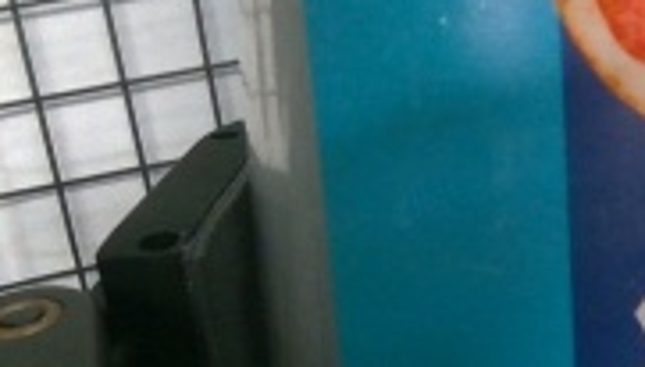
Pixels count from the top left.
How far into the scene is the point at x=151, y=94, counting from the camera? (in inches) Round it. Number only. 5
How far into the scene is the point at x=30, y=215, counting from the camera? (in inches) Round it. Number only. 5
How far into the scene is the point at x=176, y=97, counting from the camera? (in inches) Round it. Number only. 5
How far into the scene is the point at x=183, y=1, counting from the camera? (in inches) Round it. Number only. 5
How far into the scene is the point at x=204, y=172, counting from the camera? (in inches) Round it. Number only. 4
How far into the scene is the point at x=187, y=8, counting from the camera? (in inches) Round it. Number only. 5
In three-dimensional space, how far apart are the point at x=151, y=94 and the point at x=30, y=215? (in inches) Round it. Number only. 1
Straight-line distance, the point at x=187, y=8 to the point at x=204, y=172? (in inches) Round it. Number only. 2
